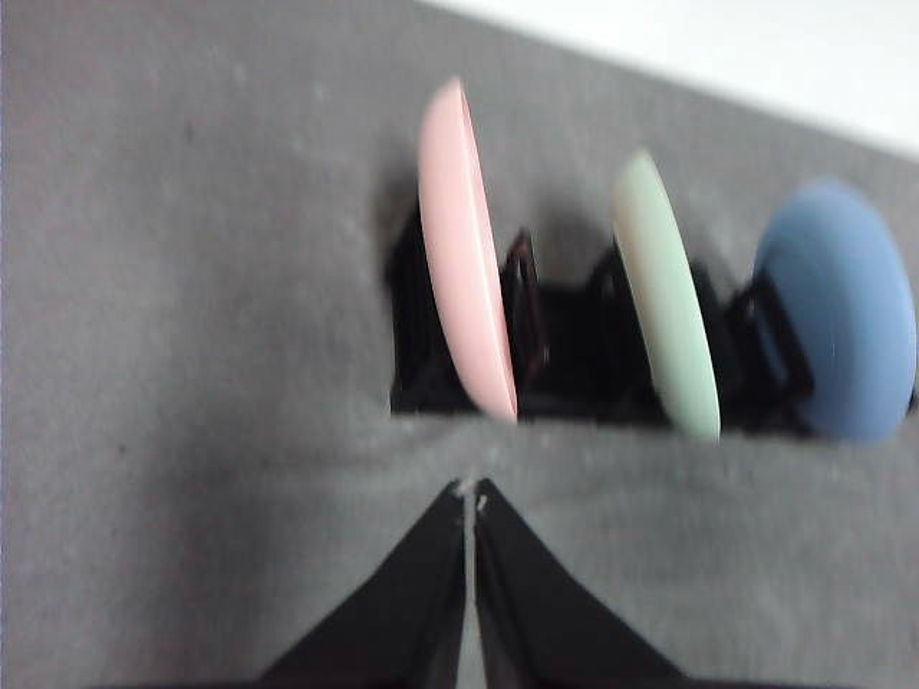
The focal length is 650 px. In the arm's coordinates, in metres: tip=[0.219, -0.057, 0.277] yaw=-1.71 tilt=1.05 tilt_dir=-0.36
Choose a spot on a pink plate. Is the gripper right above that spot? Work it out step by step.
Pink plate: at (465, 250)
Where the gripper would land: below the image
Error right in the image: about 0.030 m
Error up in the image: about 0.165 m
Image right, in the arm's axes = (cos(yaw), sin(yaw)) = (cos(-1.71), sin(-1.71)) = (-0.139, -0.990)
Image up, in the arm's axes = (-sin(yaw), cos(yaw)) = (0.990, -0.139)
Move = error right * image right + error up * image up = 0.030 * (-0.139, -0.990) + 0.165 * (0.990, -0.139) = (0.159, -0.053) m
Target = tip + move = (0.219, -0.057) + (0.159, -0.053) = (0.378, -0.110) m
Length of the move = sqrt(0.159^2 + (-0.053)^2) = 0.168 m
Lined up (within 0.02 m)? 0.168 >= 0.02, so no
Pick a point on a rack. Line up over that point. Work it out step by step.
Rack: at (575, 345)
Where the gripper would land: below the image
Error right in the image: about 0.173 m
Error up in the image: about 0.251 m
Image right, in the arm's axes = (cos(yaw), sin(yaw)) = (cos(-1.71), sin(-1.71)) = (-0.139, -0.990)
Image up, in the arm's axes = (-sin(yaw), cos(yaw)) = (0.990, -0.139)
Move = error right * image right + error up * image up = 0.173 * (-0.139, -0.990) + 0.251 * (0.990, -0.139) = (0.224, -0.206) m
Target = tip + move = (0.219, -0.057) + (0.224, -0.206) = (0.443, -0.263) m
Length of the move = sqrt(0.224^2 + (-0.206)^2) = 0.304 m
Lined up before the move (within 0.02 m)? 0.304 >= 0.02, so no
